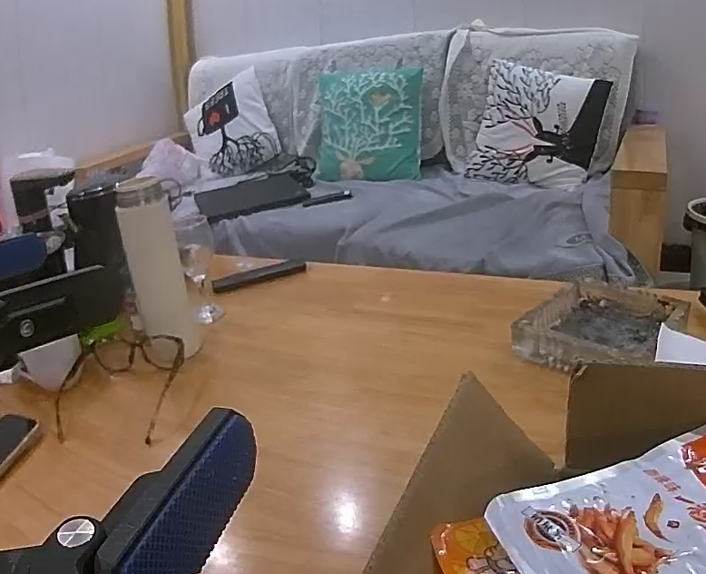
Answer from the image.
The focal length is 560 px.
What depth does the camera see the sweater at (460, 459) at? not in the image
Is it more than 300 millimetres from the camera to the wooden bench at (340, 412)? yes
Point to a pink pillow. not visible
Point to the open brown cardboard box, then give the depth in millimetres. (631, 412), 230 millimetres
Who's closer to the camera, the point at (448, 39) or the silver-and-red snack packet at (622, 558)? the silver-and-red snack packet at (622, 558)
